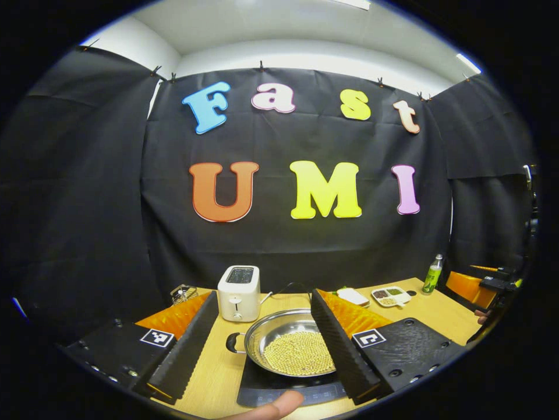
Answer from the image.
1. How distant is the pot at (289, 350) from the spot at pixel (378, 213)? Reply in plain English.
The direct distance between the spot at pixel (378, 213) and the pot at (289, 350) works out to 77.7 cm.
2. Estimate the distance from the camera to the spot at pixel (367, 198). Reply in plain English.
The spot at pixel (367, 198) lies at roughly 84.0 cm from the camera.
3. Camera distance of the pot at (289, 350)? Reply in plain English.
The distance from the camera to the pot at (289, 350) comes out to 31.2 cm.
